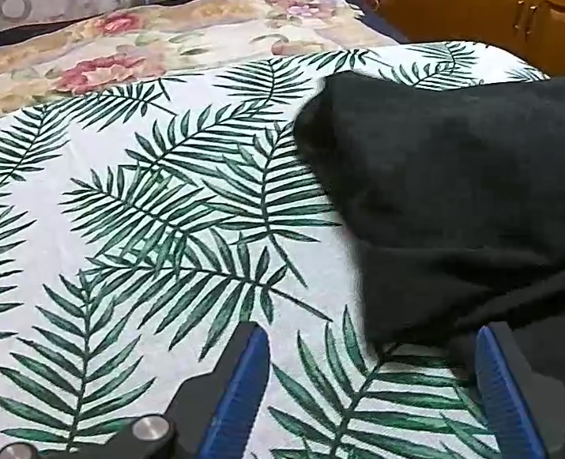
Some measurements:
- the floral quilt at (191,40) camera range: 116.6 centimetres
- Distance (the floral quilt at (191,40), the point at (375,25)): 53.1 centimetres
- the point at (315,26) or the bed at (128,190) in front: the bed at (128,190)
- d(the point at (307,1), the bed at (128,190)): 133.3 centimetres
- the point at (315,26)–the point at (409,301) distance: 120.9 centimetres
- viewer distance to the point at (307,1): 141.4 centimetres
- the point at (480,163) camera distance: 22.6 centimetres
